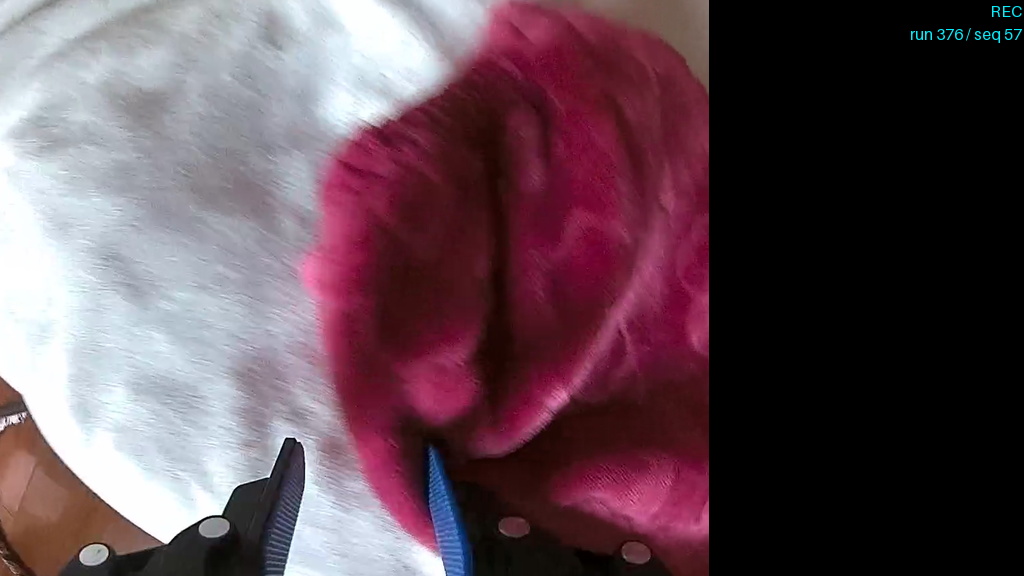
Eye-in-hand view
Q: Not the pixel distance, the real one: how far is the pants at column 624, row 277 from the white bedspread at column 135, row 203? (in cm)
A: 21.9 centimetres
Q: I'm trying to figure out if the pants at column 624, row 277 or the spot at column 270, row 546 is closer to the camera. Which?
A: the spot at column 270, row 546
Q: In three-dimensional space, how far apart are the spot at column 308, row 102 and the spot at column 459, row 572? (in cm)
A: 20.1 centimetres
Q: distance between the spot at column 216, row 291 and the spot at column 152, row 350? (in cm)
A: 4.0 centimetres
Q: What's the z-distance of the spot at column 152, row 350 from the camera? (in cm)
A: 16.7 centimetres
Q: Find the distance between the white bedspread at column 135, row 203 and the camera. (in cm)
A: 18.4 centimetres
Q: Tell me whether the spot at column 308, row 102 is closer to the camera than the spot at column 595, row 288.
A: no
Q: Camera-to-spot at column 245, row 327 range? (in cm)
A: 16.7 centimetres
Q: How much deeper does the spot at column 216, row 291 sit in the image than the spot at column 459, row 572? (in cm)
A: 10.6 centimetres
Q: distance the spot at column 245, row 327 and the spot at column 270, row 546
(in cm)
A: 10.7 centimetres
